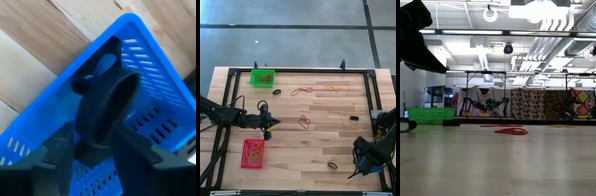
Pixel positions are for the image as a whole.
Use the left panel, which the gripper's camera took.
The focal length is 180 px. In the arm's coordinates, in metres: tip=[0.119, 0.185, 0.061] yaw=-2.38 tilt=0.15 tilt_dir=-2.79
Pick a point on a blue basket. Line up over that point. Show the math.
Blue basket: pixel (63, 103)
Going straight down, the gripper lands at: (88, 112)
Offset right in the picture ~ -0.015 m
Offset up in the picture ~ -0.015 m (as if seen from straight overhead; perspective puts the point's pixel above the landing spot)
Picture right, in the arm's axes = (cos(yaw), sin(yaw)) = (cos(-2.38), sin(-2.38)) = (-0.724, -0.690)
Picture up, in the arm's axes = (-sin(yaw), cos(yaw)) = (0.690, -0.724)
Move = offset right * picture right + offset up * picture up = -0.015 * (-0.724, -0.690) + (-0.015) * (0.690, -0.724) = (0.001, 0.021) m
Goal = tip + move = (0.119, 0.185) + (0.001, 0.021) = (0.120, 0.206) m
Distance to move = sqrt(0.001**2 + 0.021**2) = 0.021 m
Lined up before moving (within 0.02 m)? 0.021 >= 0.02, so no
